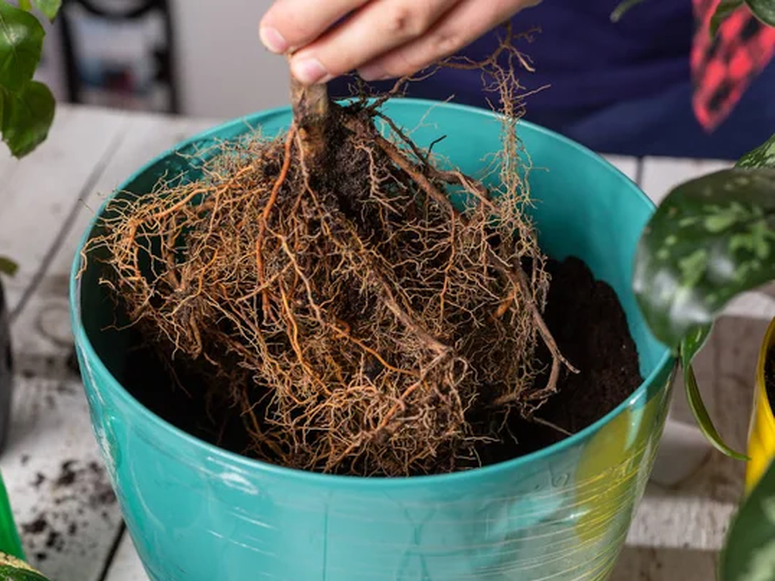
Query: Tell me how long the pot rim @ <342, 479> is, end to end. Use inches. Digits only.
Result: 9.7
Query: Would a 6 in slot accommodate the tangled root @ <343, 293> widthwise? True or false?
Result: False.
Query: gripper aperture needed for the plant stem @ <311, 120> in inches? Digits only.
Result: 0.6
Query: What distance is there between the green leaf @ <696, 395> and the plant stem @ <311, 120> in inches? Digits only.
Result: 7.8
